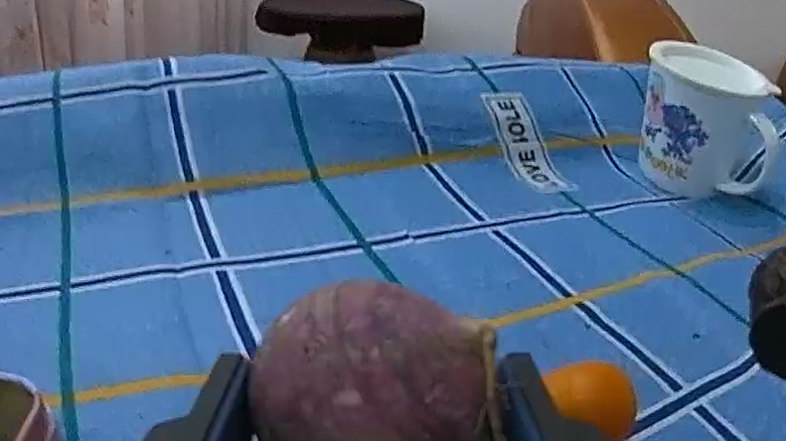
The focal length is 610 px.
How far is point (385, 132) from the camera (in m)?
0.400
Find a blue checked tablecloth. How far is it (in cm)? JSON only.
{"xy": [153, 231], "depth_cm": 31.3}
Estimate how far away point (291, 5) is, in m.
2.036
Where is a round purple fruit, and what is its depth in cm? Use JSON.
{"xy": [374, 407], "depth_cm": 9.2}
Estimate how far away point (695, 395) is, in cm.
22.3
